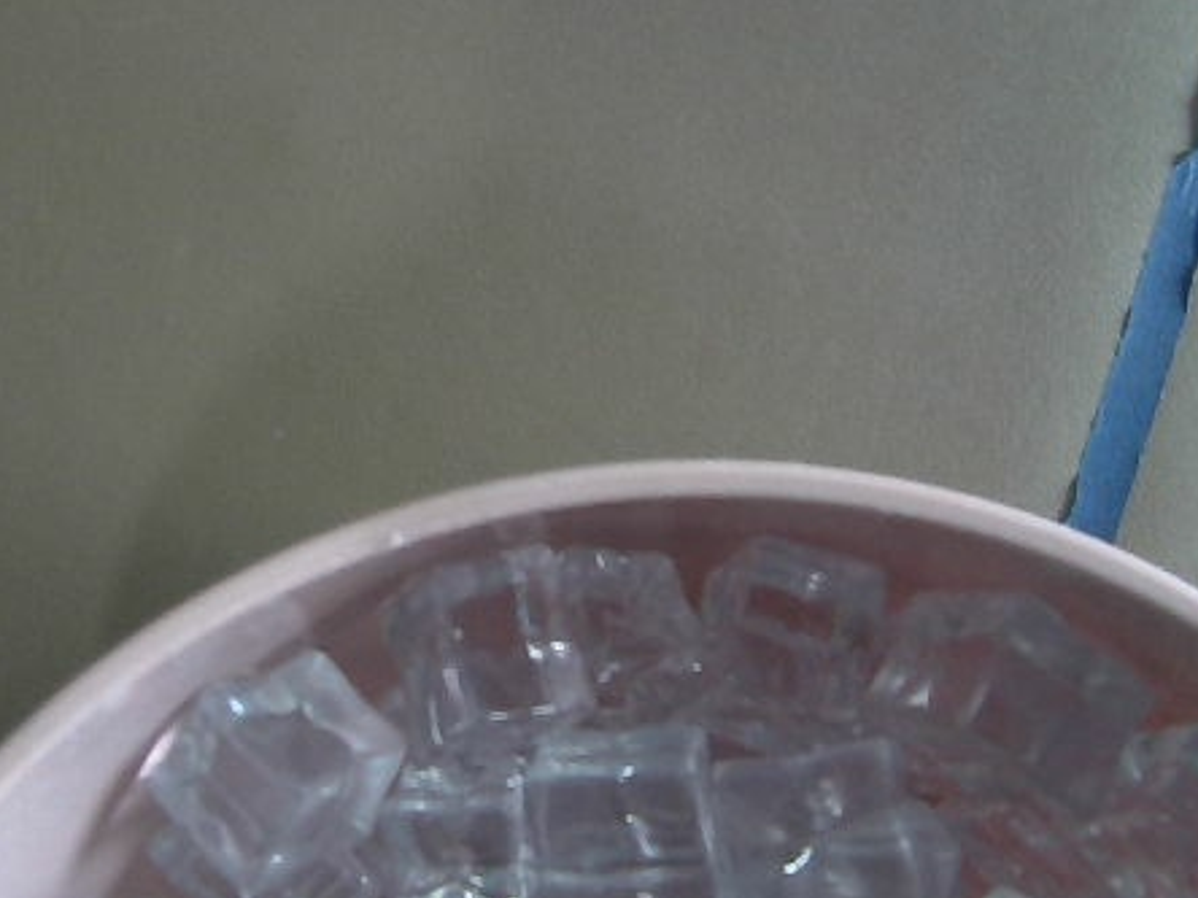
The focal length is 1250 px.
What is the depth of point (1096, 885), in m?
0.164
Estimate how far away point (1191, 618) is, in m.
0.125
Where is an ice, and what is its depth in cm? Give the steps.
Location: (273, 769)
Edges: (198, 845), (358, 693)
Apparent span = √((358 - 198)² + (845 - 693)²) = 221 px
Actual span ≈ 2.8 cm
Depth = focal length × actual span / apparent span = 1250 × 2.8 / 221 = 15.8 cm
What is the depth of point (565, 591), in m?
0.173
